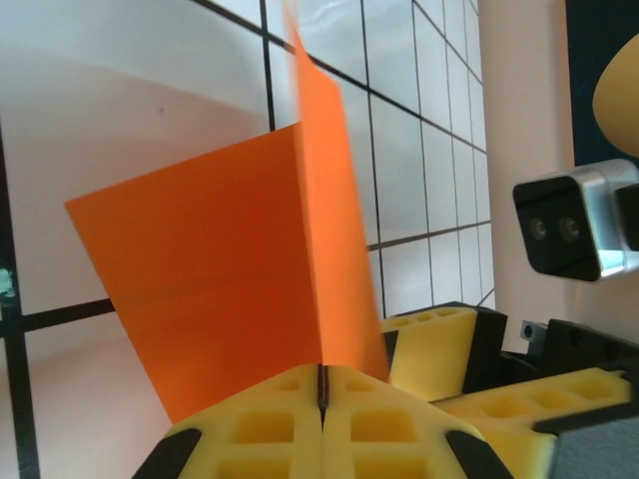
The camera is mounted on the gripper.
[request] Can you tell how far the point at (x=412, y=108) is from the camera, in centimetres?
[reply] approximately 32.0 cm
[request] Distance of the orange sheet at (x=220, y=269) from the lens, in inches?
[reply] approximately 5.3 in
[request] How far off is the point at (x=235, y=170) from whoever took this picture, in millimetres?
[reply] approximately 140 mm
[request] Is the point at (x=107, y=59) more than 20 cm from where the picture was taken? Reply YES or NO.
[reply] NO
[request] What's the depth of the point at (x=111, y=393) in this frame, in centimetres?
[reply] approximately 10.8 cm
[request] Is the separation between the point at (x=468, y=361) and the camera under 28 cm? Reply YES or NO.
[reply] YES
